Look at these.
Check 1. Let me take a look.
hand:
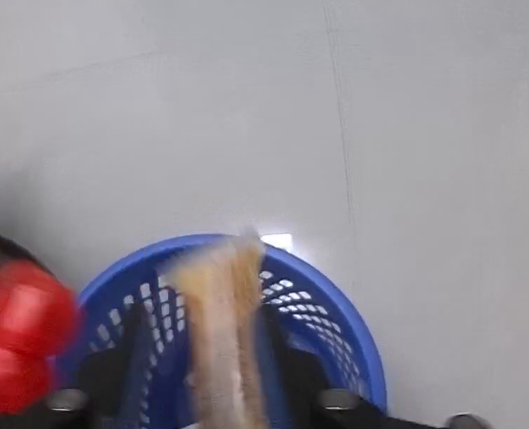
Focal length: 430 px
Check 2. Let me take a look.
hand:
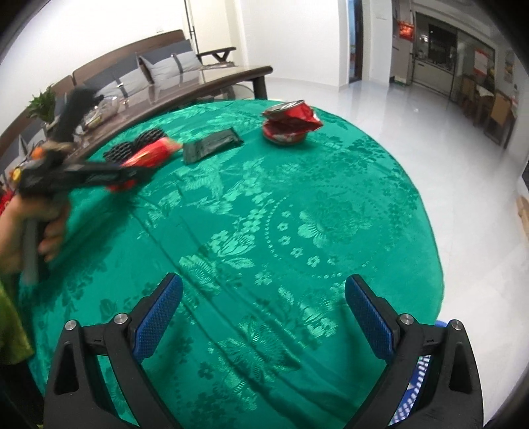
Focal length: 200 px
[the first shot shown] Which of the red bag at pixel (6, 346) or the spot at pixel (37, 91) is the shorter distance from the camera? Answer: The red bag at pixel (6, 346).
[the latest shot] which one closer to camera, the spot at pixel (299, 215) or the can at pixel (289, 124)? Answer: The spot at pixel (299, 215).
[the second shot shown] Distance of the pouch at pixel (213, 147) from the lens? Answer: ~26.3 centimeters.
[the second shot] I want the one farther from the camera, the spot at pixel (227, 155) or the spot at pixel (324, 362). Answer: The spot at pixel (227, 155).
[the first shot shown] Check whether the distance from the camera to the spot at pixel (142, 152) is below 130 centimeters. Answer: Yes.
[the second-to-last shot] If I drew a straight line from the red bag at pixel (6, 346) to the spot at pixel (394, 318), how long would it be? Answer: ~47.0 centimeters.
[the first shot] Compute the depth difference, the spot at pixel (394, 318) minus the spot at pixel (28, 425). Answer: ~45.9 centimeters.
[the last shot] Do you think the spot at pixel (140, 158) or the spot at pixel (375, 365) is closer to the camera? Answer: The spot at pixel (375, 365).
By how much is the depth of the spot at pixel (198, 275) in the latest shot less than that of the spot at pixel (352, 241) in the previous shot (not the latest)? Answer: 42.5 centimeters.
